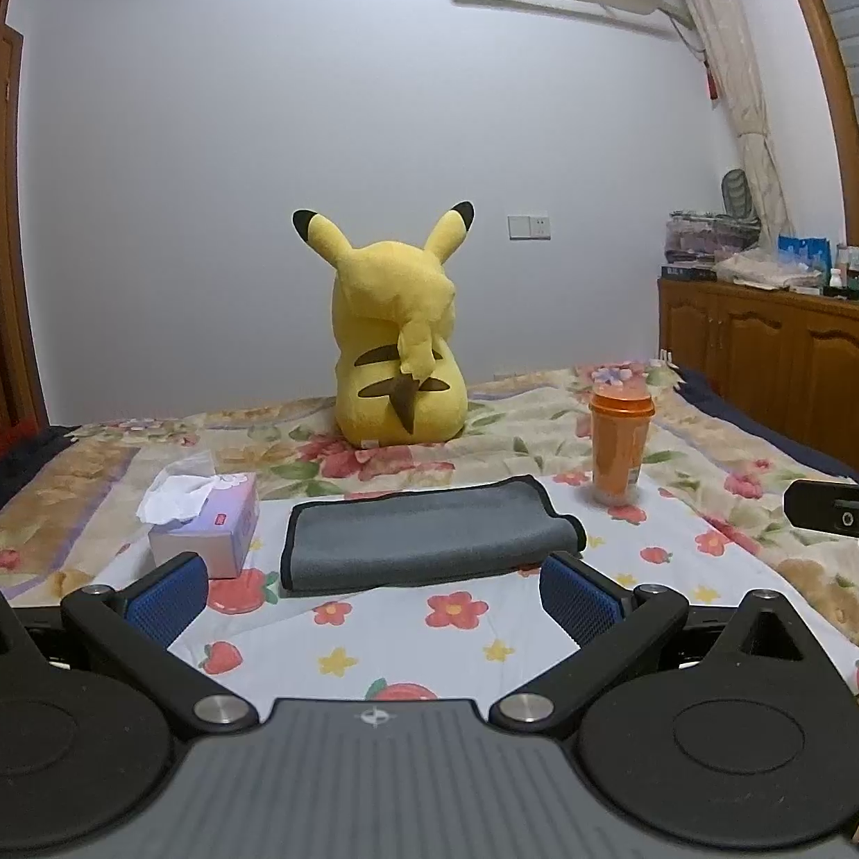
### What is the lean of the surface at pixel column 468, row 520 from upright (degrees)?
87

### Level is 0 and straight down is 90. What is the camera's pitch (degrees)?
17

